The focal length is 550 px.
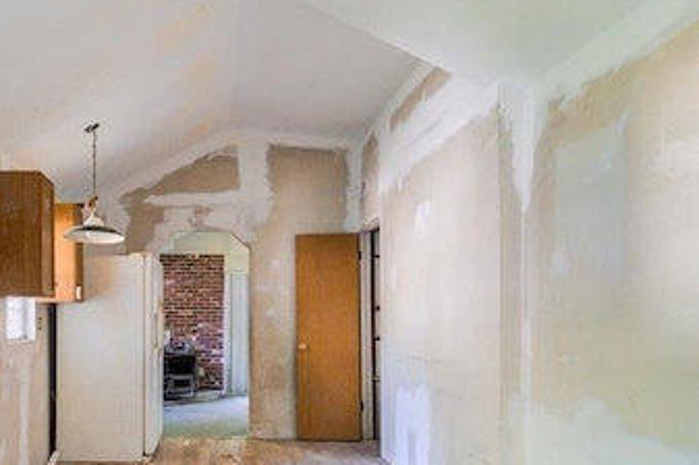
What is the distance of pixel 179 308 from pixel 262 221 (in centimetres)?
381

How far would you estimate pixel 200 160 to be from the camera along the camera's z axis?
582 cm

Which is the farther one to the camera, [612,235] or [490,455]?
[490,455]

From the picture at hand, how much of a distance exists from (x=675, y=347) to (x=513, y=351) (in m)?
0.98

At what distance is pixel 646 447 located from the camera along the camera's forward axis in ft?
7.46

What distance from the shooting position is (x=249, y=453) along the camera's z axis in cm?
487

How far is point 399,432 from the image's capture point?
4568mm

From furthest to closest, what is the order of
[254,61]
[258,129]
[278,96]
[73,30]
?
[258,129]
[278,96]
[254,61]
[73,30]

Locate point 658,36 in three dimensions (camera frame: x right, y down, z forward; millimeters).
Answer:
(1103, -696, 2438)

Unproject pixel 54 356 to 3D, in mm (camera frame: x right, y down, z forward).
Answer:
(-2625, 1086, 4431)

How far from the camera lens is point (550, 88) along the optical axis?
9.96ft

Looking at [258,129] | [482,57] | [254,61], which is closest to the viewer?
[482,57]

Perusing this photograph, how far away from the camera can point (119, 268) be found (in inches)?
183

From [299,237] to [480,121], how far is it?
2.66 metres

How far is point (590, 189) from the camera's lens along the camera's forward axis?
2699mm

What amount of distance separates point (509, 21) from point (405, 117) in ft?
6.51

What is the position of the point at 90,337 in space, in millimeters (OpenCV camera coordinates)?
(-2298, 917, 4479)

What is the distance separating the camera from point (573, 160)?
282 centimetres

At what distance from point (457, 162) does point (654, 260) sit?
65.9 inches

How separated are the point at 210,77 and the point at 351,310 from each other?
2670 millimetres

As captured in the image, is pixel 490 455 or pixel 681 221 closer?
pixel 681 221

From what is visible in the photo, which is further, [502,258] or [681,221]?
[502,258]

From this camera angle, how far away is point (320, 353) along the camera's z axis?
5.61 meters
